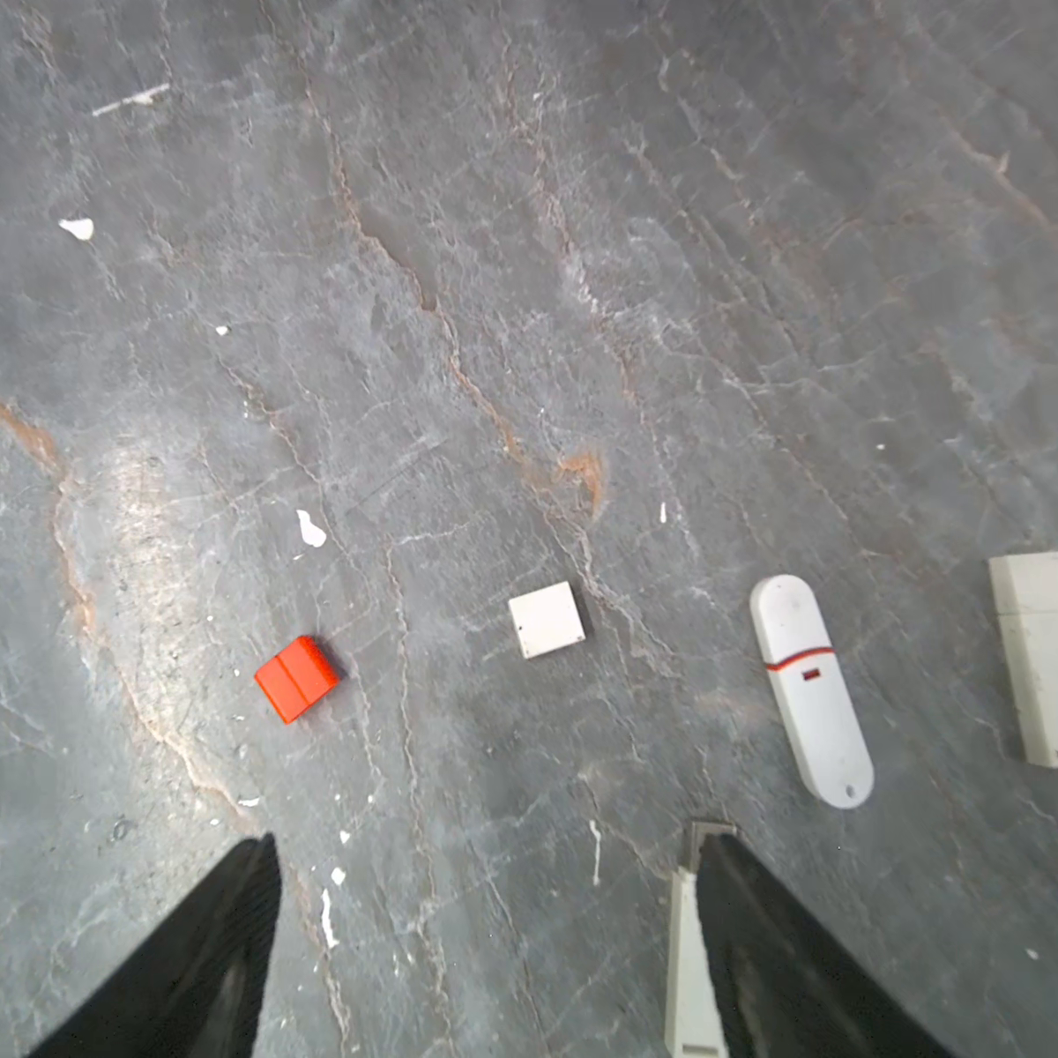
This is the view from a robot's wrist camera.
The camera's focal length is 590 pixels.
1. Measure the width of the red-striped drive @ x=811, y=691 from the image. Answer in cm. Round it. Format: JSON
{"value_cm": 2}
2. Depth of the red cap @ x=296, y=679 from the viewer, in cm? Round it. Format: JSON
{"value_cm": 16}
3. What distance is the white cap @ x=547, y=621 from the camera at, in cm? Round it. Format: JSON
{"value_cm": 16}
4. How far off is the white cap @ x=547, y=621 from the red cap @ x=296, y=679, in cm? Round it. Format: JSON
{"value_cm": 7}
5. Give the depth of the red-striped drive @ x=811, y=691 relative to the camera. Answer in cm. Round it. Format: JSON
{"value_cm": 16}
